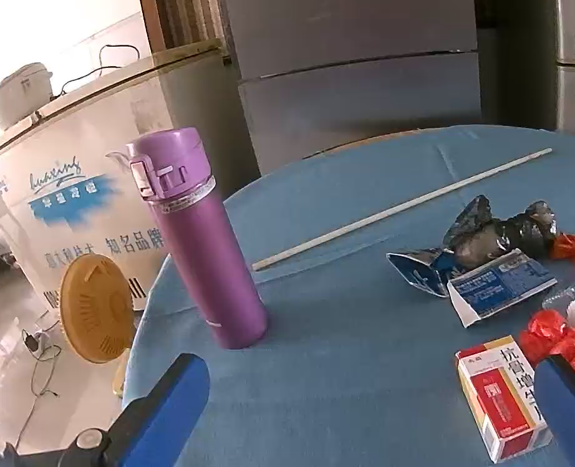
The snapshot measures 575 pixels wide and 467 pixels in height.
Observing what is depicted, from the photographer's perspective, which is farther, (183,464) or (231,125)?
(231,125)

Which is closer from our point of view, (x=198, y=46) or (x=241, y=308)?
(x=241, y=308)

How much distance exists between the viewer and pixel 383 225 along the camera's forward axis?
0.491 m

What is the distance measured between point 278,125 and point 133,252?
67.7 cm

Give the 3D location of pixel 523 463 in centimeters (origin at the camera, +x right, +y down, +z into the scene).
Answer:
(15.6, 16.3, 19.3)

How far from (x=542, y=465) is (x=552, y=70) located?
0.956 m

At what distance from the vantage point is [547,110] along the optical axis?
83.0cm

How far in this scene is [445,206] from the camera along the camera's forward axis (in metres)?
0.492

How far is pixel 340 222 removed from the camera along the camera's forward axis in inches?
20.67

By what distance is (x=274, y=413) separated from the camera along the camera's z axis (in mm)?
299

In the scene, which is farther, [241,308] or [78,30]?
[78,30]

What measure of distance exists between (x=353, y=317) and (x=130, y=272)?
1094 mm

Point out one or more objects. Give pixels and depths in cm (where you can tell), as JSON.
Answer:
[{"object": "round blue table", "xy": [370, 443], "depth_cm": 25.1}, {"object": "black wad", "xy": [514, 234], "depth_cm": 32.7}, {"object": "crumpled red wrapper", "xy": [560, 346]}, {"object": "blue-white flattened carton", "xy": [498, 287], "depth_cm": 29.5}, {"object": "long thin stick", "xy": [401, 208], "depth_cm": 51.6}, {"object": "purple bottle", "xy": [202, 237], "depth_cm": 28.7}]

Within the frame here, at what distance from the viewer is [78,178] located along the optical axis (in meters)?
1.097

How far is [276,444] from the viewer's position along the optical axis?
0.272 m

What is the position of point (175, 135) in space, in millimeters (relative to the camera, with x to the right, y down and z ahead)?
(-77, -65, 245)

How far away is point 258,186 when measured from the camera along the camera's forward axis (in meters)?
0.708

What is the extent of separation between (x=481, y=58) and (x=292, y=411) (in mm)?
1486
